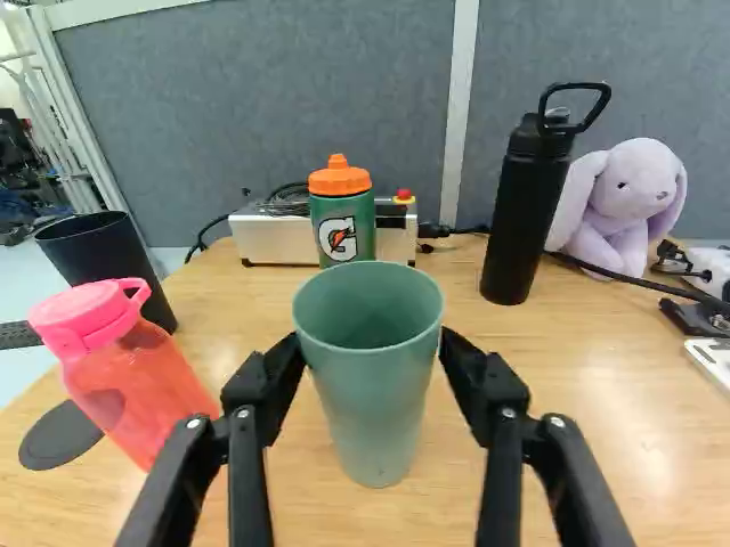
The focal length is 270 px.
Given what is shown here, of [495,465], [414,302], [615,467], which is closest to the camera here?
[495,465]

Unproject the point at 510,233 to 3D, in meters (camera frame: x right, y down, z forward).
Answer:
(0.174, -0.066, 0.348)

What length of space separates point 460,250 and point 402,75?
356 millimetres

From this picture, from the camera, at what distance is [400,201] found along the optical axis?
0.508 m

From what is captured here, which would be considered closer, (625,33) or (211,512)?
(211,512)

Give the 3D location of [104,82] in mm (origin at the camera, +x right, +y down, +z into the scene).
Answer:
(-574, -427, 551)

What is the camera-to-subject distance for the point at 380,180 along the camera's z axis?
630 millimetres

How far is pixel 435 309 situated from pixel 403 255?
331mm

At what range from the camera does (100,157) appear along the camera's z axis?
0.619 m

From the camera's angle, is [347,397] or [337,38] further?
[337,38]

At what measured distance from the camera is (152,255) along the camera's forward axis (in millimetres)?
744

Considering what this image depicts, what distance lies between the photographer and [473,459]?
0.752 feet

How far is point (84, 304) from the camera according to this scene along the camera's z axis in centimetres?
15.7

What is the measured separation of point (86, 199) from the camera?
7.798ft

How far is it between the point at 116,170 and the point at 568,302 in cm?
99.4

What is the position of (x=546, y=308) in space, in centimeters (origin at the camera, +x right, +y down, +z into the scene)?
(24.9, 3.5, 39.1)

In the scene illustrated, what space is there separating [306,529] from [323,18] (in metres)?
0.719

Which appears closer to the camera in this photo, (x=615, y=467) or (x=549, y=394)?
(x=615, y=467)

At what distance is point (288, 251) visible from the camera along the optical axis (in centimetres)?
51.1

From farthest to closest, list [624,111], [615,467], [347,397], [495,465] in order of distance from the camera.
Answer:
[624,111] → [615,467] → [347,397] → [495,465]

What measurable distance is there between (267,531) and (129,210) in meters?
0.895

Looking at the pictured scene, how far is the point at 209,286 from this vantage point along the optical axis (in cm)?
48.0
